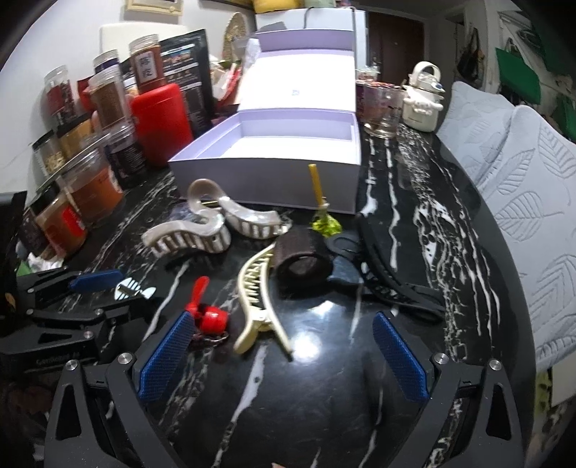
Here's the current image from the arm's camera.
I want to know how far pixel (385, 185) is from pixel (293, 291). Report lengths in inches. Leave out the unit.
7.7
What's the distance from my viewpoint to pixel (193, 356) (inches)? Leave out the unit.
5.3
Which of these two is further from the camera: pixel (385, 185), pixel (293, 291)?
pixel (385, 185)
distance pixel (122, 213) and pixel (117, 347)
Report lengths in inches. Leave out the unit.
8.6
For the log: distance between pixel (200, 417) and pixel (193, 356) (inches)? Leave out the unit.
1.8
